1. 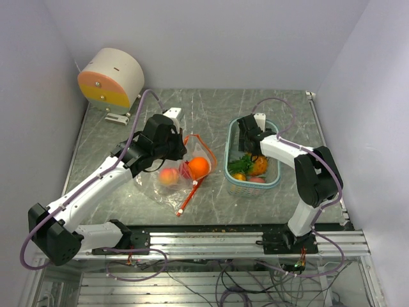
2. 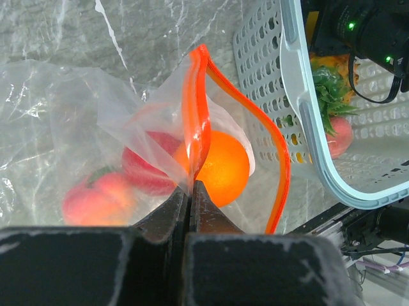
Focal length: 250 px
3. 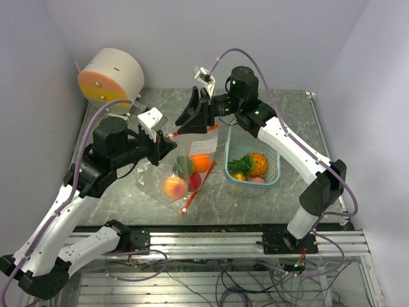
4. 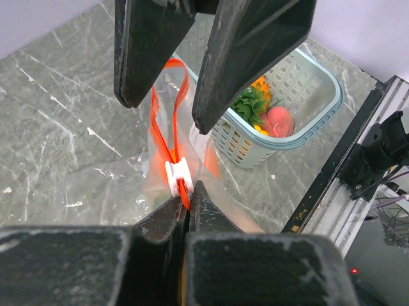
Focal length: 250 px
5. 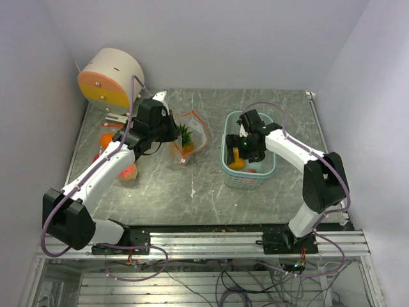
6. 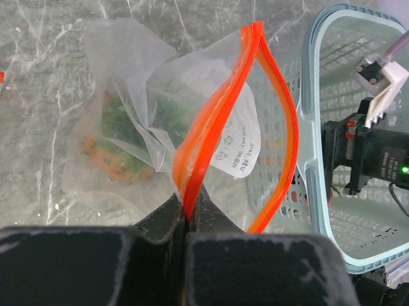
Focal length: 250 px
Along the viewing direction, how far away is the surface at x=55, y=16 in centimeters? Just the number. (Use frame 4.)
59.8
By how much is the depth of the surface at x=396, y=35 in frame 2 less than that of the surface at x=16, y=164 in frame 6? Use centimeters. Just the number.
6.8
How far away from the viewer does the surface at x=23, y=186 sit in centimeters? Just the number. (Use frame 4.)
45.4
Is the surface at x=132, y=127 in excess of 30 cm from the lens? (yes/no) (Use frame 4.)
yes
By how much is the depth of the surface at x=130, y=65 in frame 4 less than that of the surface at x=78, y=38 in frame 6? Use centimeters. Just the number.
19.9
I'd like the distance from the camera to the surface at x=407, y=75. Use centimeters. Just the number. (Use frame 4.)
66.2
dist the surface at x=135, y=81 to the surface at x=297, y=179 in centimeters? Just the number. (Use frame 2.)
30.7
